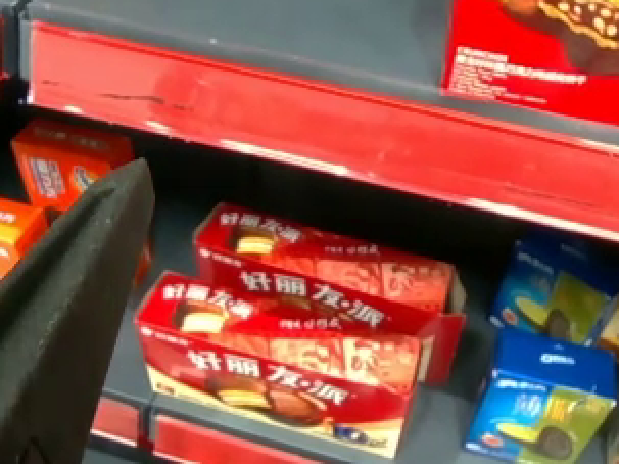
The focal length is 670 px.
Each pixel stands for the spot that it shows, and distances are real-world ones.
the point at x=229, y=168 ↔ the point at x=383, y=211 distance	0.191 metres.
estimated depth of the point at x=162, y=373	0.604 metres.
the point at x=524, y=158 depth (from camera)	0.284 metres.
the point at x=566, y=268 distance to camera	0.611 metres.
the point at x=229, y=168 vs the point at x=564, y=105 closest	The point at x=564, y=105.
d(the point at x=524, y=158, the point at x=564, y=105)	0.028 metres.
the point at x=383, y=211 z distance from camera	0.786 metres.
